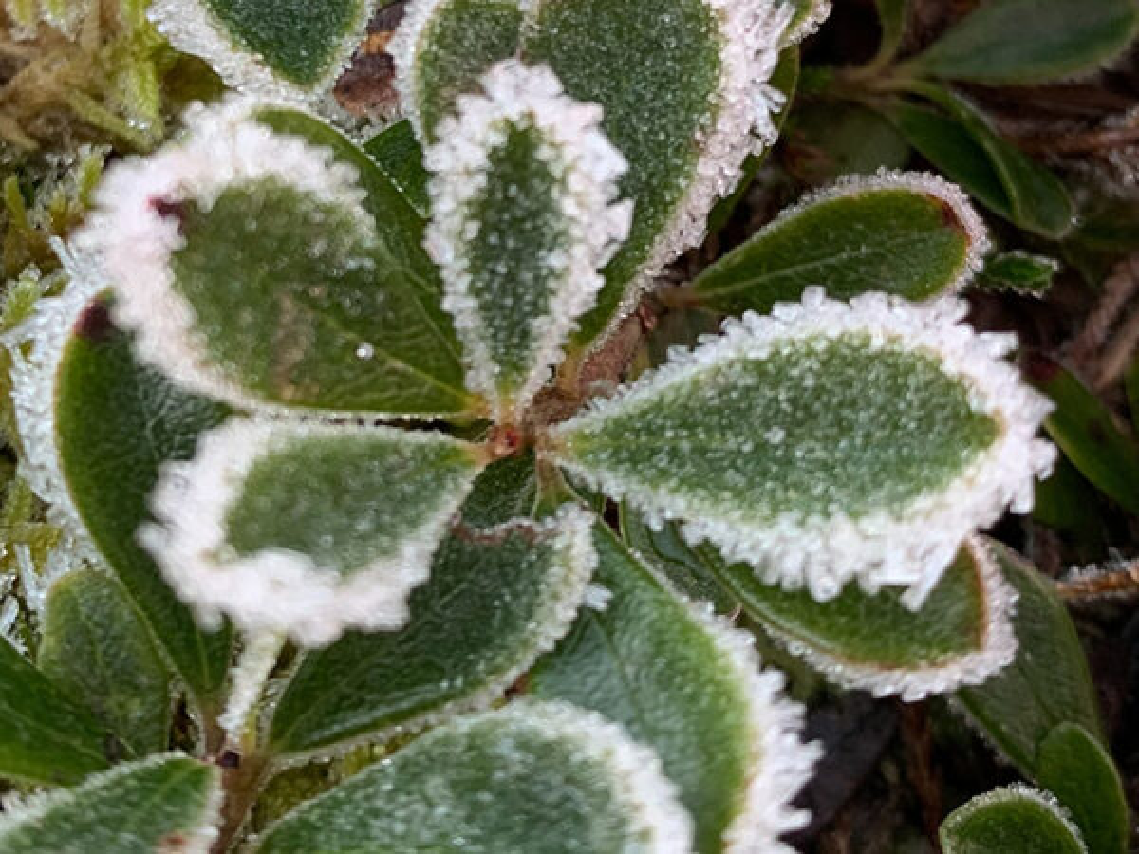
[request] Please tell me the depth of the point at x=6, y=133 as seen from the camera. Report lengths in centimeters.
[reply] 13.4
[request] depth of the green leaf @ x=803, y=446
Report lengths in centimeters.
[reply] 10.2
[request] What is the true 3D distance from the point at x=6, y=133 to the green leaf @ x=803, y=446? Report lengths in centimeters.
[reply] 5.4
